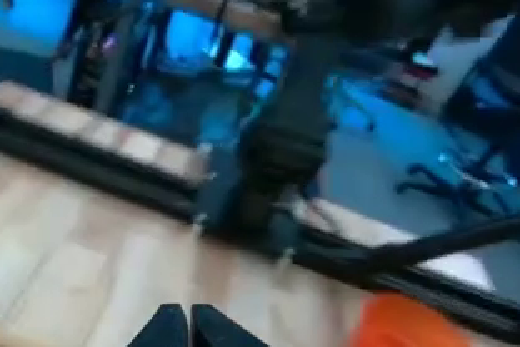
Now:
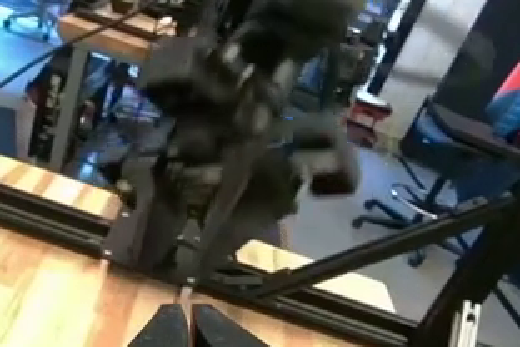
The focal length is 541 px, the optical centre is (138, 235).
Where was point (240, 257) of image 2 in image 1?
[337, 230]
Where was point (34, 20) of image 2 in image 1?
out of view
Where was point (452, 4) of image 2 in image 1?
out of view
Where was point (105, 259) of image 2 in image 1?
[197, 225]
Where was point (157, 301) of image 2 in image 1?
[251, 272]
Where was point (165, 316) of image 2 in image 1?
on the gripper
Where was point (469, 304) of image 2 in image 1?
out of view
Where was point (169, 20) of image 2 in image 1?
out of view
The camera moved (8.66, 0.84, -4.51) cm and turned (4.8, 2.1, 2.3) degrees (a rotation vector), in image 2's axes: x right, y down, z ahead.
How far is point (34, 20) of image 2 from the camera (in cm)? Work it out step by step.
Match in image 1: out of view, so can't triangulate
Depth by eye ≈ 471.0 cm
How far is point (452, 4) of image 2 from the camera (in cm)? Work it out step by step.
Match in image 1: out of view, so can't triangulate
Depth by eye ≈ 468.8 cm
